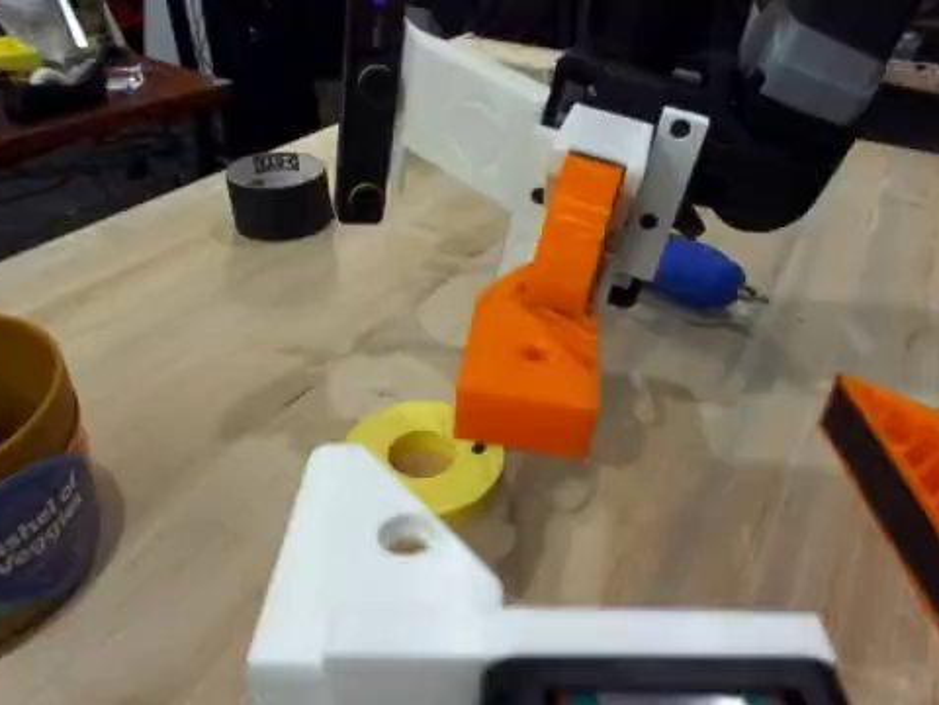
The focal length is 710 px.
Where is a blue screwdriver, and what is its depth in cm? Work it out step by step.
Pixel: (699, 275)
Edges: (703, 308), (722, 252)
Size in the image = sqrt((722 - 703)**2 + (308 - 252)**2) = 59 px
True size ~ 4.2 cm
Distance = focal length * true size / size in the image = 710 * 4.2 / 59 = 50.5 cm
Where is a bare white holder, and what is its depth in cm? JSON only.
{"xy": [390, 568], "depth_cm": 12.8}
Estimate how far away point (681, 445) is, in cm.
41.9
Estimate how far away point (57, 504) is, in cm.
29.4
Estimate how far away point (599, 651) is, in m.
0.099
